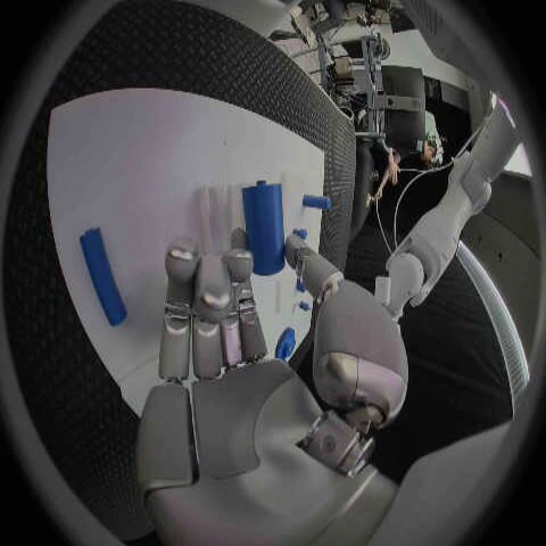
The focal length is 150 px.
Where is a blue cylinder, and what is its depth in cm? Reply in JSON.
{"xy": [262, 204], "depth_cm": 11.5}
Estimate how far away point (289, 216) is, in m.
0.215
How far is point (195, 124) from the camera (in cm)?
9.3
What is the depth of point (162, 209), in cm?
9.3
